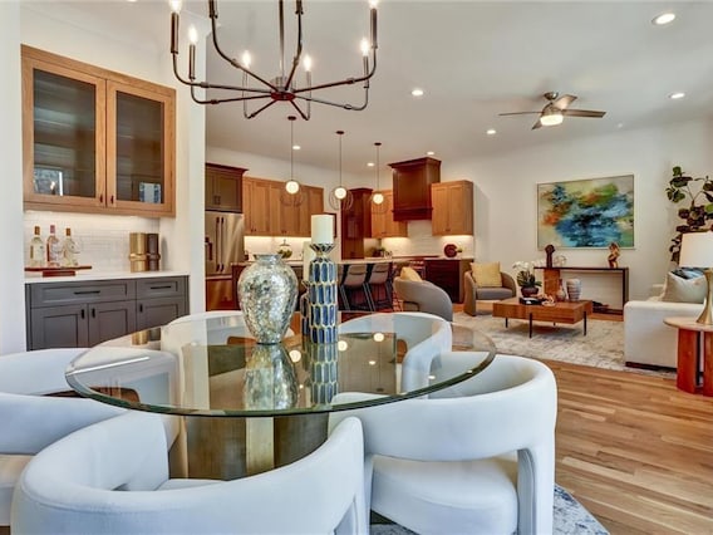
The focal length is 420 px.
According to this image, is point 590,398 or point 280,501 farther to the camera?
point 590,398

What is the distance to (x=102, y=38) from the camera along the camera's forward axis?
336cm

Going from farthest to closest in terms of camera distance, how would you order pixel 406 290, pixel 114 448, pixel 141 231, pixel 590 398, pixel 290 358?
pixel 406 290 > pixel 141 231 > pixel 590 398 > pixel 290 358 > pixel 114 448

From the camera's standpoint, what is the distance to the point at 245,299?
5.44ft

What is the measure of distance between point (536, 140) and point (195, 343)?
274 inches

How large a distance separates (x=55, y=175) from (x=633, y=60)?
5199 mm

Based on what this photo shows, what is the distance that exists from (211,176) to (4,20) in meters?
4.25

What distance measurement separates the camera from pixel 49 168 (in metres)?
3.06

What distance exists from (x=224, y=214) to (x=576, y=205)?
5864 millimetres

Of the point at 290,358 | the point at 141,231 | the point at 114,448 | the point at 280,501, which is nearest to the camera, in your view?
the point at 280,501

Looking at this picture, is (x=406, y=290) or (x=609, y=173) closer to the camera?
(x=406, y=290)

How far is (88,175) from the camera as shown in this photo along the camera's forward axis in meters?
3.21

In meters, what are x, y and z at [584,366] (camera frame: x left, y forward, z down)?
(-2.07, 3.73, 0.90)

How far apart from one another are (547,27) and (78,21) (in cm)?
368

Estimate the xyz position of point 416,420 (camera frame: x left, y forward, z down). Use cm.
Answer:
(-16, 109, 40)

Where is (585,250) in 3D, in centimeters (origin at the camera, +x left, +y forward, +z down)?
(-393, 703, -29)

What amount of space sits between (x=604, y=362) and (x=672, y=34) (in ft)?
9.73

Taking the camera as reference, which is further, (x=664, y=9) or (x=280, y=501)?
(x=664, y=9)

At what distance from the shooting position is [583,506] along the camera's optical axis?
172cm

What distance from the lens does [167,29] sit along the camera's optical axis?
11.0 ft

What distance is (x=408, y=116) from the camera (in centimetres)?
574

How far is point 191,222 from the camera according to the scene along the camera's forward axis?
3.46 m

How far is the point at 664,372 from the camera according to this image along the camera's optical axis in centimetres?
349
